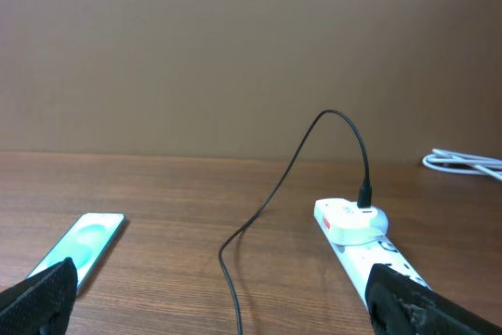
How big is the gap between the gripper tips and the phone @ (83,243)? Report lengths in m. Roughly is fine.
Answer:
It's 0.35 metres.
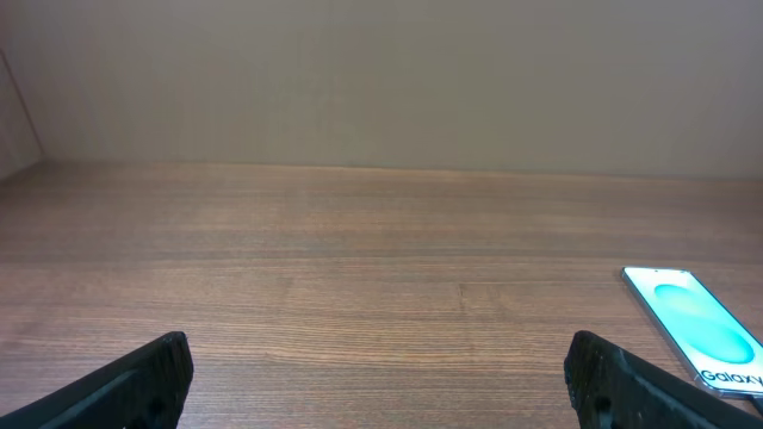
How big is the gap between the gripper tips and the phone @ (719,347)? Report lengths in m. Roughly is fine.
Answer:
It's 0.36 metres.
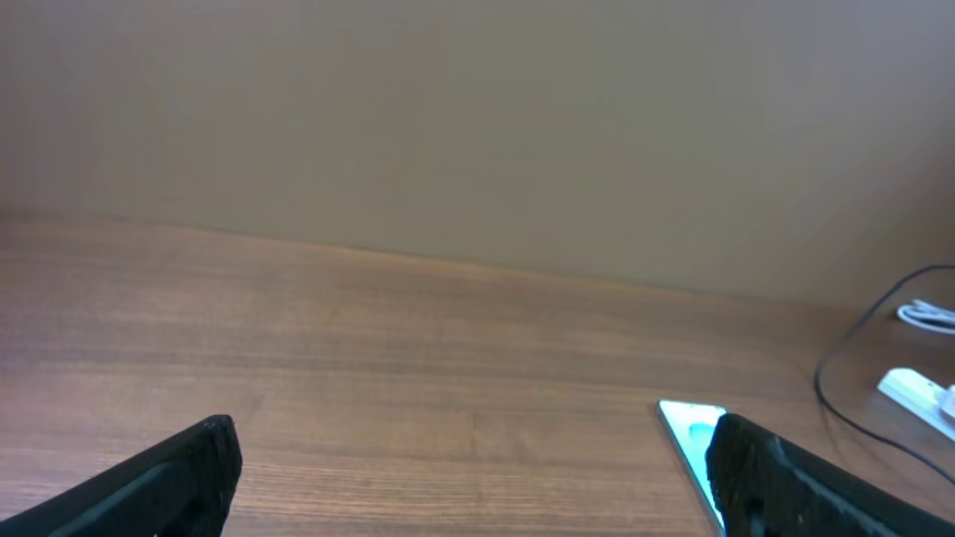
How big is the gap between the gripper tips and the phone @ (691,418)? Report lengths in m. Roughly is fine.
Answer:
It's 0.40 metres.
